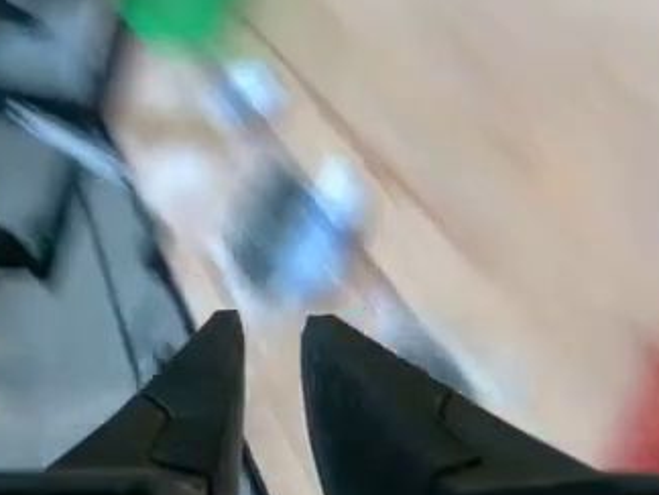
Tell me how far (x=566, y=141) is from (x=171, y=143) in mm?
408

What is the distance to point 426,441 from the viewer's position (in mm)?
67

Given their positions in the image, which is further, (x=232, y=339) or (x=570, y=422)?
(x=570, y=422)

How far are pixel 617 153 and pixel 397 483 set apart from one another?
0.809 ft

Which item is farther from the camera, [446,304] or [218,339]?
[446,304]

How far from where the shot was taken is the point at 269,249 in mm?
464

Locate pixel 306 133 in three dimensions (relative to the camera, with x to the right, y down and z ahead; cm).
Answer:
(-1.8, -7.7, 44.8)

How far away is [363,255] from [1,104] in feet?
1.709

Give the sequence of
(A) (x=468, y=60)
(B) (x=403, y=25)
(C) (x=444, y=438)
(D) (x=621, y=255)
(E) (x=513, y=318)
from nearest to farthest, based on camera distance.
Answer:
(C) (x=444, y=438)
(D) (x=621, y=255)
(E) (x=513, y=318)
(A) (x=468, y=60)
(B) (x=403, y=25)

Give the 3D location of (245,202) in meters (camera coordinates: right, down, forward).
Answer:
(-0.066, -0.034, 0.501)

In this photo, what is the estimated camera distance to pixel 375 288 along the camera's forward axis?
0.385m

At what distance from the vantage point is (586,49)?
297 millimetres

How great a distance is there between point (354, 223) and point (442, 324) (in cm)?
8.7

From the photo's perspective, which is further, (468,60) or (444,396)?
(468,60)

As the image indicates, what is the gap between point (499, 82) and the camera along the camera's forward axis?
330 millimetres

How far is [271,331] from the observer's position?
0.461 m

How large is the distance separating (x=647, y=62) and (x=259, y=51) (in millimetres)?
297

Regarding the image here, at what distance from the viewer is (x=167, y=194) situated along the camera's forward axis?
61.8 centimetres

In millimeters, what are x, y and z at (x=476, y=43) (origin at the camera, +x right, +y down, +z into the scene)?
(71, -101, 341)

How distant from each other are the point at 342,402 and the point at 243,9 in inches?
19.59

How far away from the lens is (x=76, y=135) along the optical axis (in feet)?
2.370

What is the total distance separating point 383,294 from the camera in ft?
1.250

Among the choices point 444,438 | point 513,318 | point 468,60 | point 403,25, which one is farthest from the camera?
point 403,25
